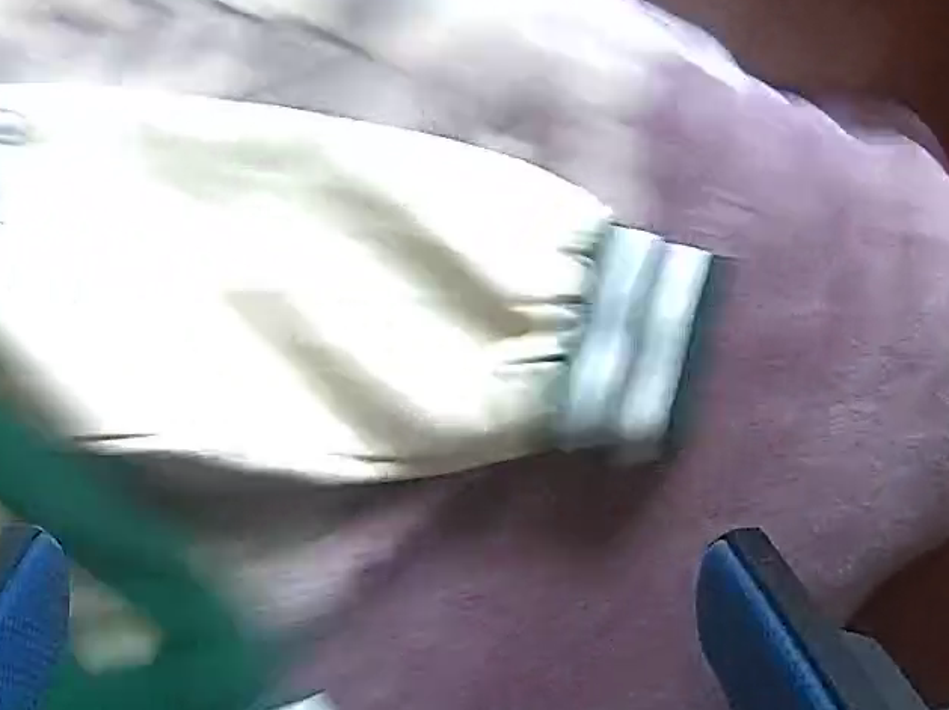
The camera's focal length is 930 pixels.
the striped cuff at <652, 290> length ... 9.0 cm
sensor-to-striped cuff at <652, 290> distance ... 37.9 cm
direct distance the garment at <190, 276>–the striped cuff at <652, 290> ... 22.1 cm
